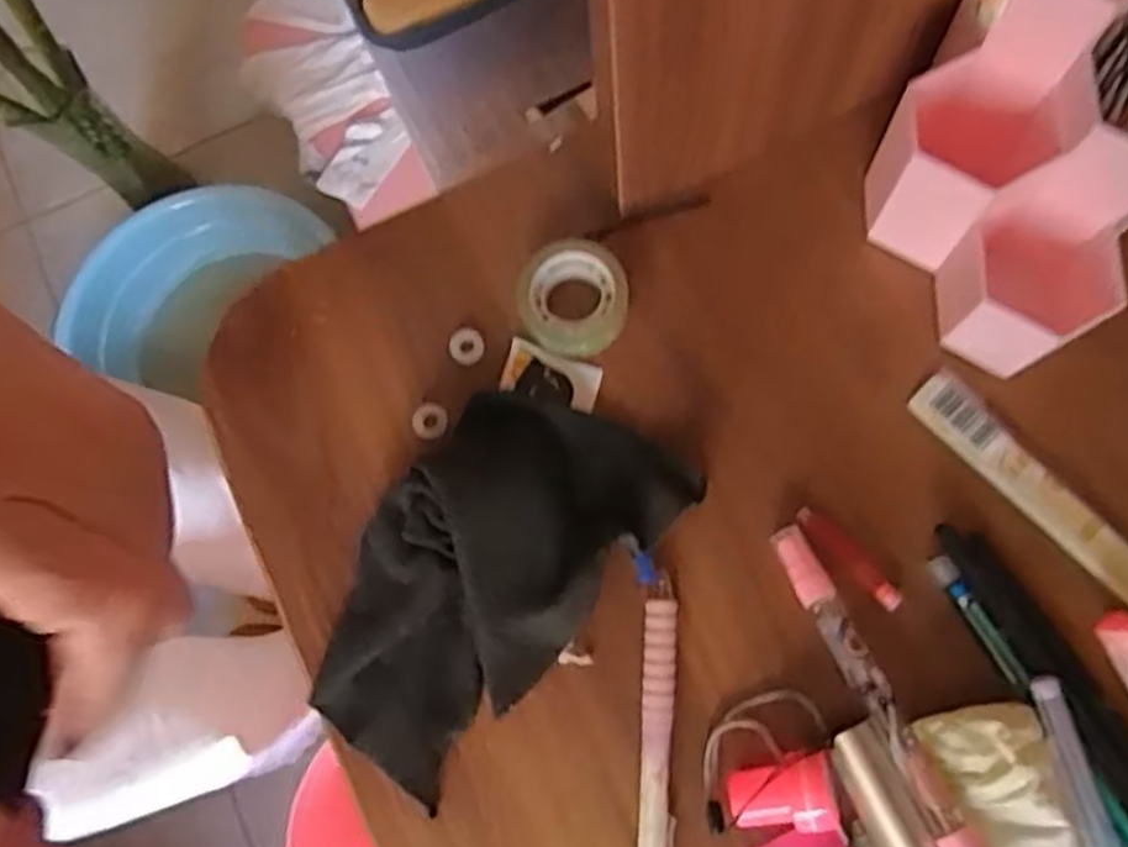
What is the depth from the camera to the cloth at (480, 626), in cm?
34.0
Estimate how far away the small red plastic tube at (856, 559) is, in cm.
35.9
